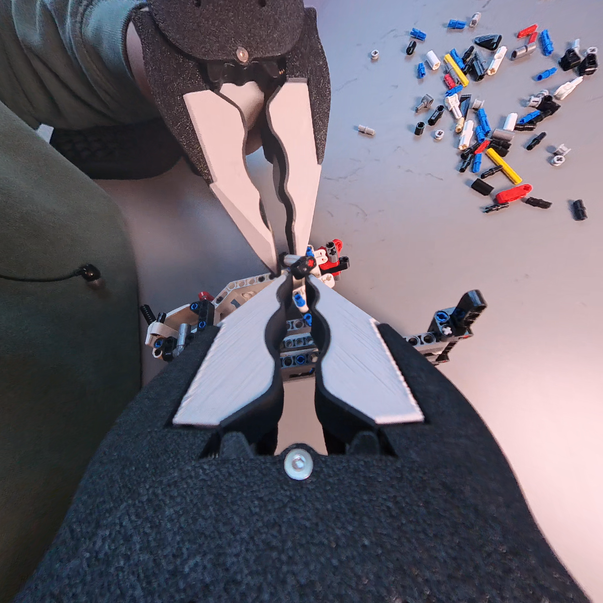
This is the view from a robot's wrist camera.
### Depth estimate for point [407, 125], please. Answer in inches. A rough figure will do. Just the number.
10

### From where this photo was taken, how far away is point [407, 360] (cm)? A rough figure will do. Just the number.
8

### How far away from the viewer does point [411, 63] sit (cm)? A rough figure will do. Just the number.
25

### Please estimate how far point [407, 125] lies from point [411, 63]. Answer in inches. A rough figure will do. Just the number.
3

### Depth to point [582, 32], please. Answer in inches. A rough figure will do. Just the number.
9

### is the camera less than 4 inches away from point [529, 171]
No

